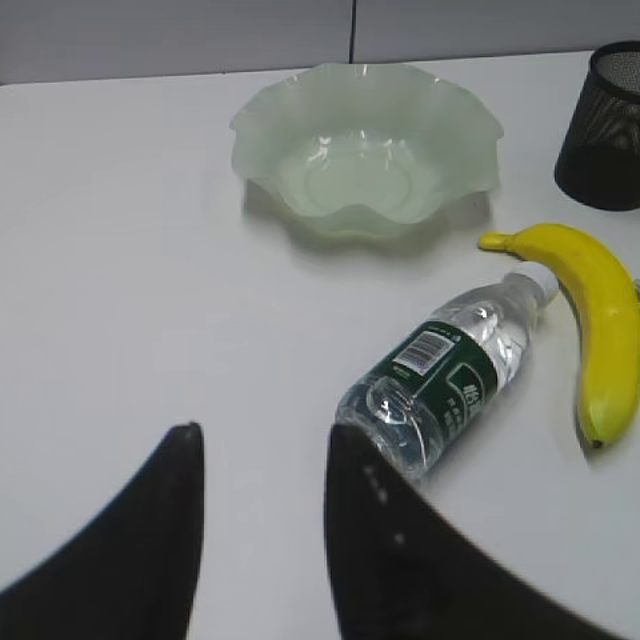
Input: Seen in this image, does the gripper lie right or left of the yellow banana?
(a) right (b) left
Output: b
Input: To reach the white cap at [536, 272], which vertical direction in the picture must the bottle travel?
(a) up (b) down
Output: a
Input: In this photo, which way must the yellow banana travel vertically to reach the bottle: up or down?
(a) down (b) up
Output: a
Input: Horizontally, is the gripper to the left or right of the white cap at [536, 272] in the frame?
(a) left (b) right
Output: a
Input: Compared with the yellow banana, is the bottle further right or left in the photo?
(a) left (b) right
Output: a
